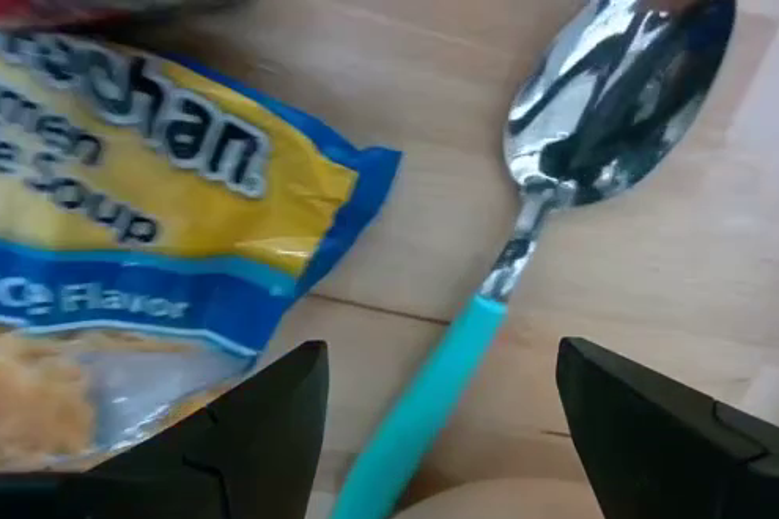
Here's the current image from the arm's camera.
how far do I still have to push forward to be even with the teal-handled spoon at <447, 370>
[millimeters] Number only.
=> 35
